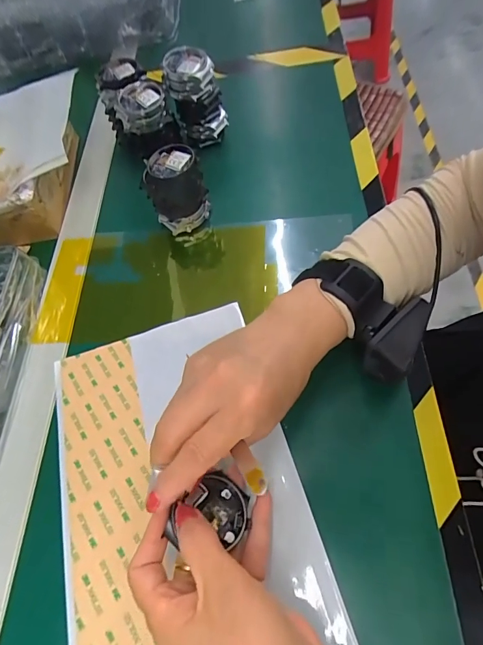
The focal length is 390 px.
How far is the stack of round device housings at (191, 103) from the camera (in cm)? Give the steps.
Edges: (181, 45), (208, 146)
Physical span ≈ 11.2 cm
Span in pixels = √((208 - 181)² + (146 - 45)²) = 105 px
Distance from the camera = focal length × physical span / span in pixels = 390 × 11.2 / 105 = 41.6 cm
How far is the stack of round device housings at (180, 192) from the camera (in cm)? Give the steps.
Edges: (162, 147), (197, 231)
Physical span ≈ 8.8 cm
Span in pixels = √((197 - 162)² + (231 - 147)²) = 91 px
Distance from the camera = focal length × physical span / span in pixels = 390 × 8.8 / 91 = 37.7 cm
